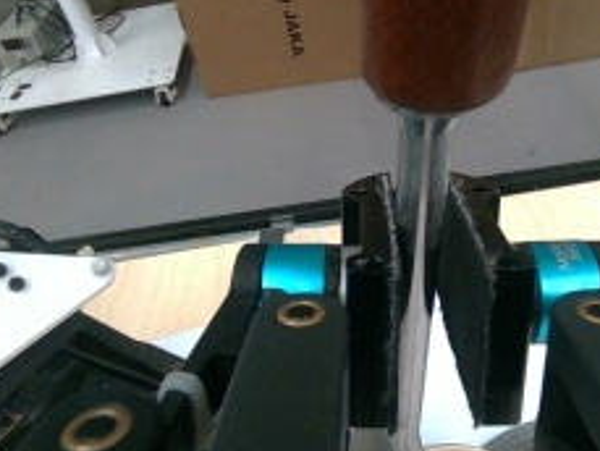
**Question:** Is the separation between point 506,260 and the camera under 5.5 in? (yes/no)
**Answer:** Yes.

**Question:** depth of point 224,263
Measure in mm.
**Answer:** Depth: 464 mm.

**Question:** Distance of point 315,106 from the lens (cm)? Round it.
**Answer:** Approximately 172 cm.

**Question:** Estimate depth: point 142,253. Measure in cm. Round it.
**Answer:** The camera is 139 cm from point 142,253.

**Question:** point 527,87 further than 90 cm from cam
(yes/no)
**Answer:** Yes.

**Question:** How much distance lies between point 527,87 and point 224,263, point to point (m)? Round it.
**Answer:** Roughly 1.48 m in a straight line.

